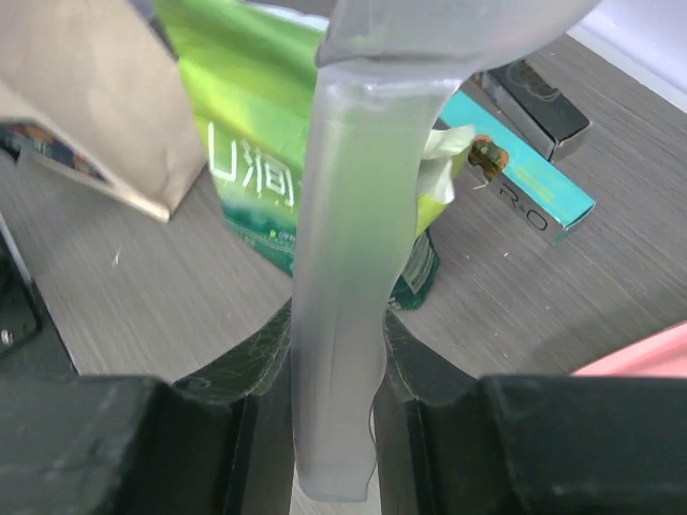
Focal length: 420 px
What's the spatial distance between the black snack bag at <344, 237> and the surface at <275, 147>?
I can't find the black snack bag in this picture.

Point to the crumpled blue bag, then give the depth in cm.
There isn't a crumpled blue bag in this view.

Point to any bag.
<240, 162>

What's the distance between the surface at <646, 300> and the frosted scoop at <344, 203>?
Looks like 41.6 cm.

